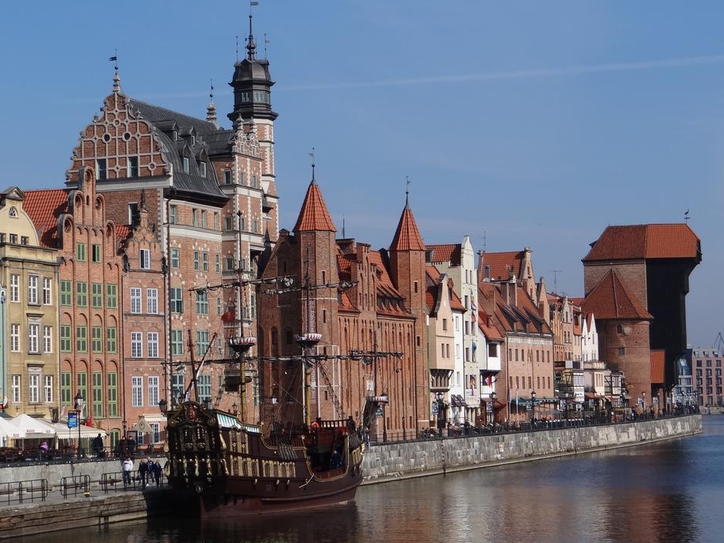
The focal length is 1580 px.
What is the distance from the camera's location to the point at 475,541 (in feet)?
230

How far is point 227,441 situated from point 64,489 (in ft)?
28.0

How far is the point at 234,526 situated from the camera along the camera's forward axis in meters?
74.2

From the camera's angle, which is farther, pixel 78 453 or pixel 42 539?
pixel 78 453

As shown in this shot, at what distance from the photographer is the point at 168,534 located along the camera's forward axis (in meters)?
70.0

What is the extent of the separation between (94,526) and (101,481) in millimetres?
6513

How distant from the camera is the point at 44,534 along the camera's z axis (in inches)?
2615

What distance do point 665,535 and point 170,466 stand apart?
77.6 ft

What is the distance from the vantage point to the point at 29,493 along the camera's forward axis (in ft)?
236

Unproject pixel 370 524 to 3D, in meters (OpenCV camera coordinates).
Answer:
(0.39, 12.07, 75.52)

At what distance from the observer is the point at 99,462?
7837 centimetres

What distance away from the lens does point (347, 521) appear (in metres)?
77.0

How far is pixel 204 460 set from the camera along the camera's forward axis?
75.7 metres

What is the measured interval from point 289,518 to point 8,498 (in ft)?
48.2

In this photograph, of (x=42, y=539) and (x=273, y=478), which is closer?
(x=42, y=539)

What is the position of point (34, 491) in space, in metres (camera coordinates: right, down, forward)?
(-14.95, 10.07, 72.11)

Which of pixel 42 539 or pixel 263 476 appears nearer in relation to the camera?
pixel 42 539

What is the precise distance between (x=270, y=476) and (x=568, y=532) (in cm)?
1531

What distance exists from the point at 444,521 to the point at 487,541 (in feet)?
22.9

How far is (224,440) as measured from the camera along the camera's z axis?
7591cm

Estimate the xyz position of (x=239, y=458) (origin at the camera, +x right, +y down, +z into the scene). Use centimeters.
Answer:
(-594, 907, 7648)
